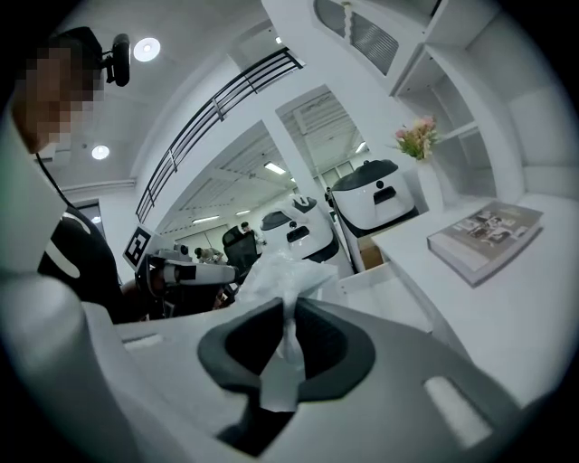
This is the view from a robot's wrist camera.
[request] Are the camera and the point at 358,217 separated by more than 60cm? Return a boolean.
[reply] True
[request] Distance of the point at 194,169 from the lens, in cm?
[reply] 207.1cm
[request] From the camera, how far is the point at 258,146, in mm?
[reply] 2597mm
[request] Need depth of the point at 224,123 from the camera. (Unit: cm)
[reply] 172.8cm
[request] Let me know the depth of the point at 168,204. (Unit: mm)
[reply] 2472mm
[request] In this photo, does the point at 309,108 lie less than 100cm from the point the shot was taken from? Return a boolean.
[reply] False
